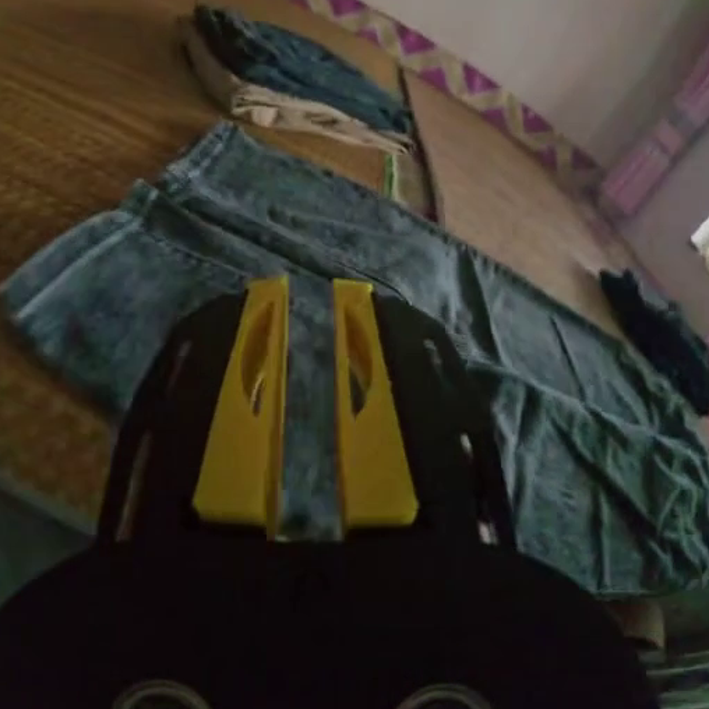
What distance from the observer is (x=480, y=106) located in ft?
6.134

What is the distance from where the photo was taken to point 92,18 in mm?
444

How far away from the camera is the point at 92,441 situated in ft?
0.627

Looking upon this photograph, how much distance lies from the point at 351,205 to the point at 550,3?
82.86 inches

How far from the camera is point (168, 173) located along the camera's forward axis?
1.031ft

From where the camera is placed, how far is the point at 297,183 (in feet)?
1.451

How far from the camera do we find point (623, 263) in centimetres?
149.8

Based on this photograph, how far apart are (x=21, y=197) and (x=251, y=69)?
377 millimetres

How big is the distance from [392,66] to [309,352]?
5.538ft

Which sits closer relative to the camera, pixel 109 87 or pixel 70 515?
pixel 70 515

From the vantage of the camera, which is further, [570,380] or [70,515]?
[570,380]

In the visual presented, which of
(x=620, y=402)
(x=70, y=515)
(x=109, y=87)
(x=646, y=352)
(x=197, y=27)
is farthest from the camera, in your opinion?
(x=646, y=352)

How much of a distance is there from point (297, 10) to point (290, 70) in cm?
140.4

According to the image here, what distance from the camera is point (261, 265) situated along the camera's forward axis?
0.326 m

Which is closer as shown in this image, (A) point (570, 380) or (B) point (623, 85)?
(A) point (570, 380)

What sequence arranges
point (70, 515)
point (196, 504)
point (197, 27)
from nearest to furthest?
1. point (196, 504)
2. point (70, 515)
3. point (197, 27)

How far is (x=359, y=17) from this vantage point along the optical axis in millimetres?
1530

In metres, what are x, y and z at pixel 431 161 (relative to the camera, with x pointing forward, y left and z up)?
(0.804, -0.181, 0.423)

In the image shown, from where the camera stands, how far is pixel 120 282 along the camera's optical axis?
24.6 cm

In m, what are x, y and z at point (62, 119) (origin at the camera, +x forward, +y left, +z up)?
(0.293, 0.309, 0.236)

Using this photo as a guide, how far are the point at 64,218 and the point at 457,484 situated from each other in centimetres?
32.6

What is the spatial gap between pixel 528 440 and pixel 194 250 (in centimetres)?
37.8

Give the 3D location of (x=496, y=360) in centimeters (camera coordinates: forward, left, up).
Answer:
(46.6, -17.1, -1.1)
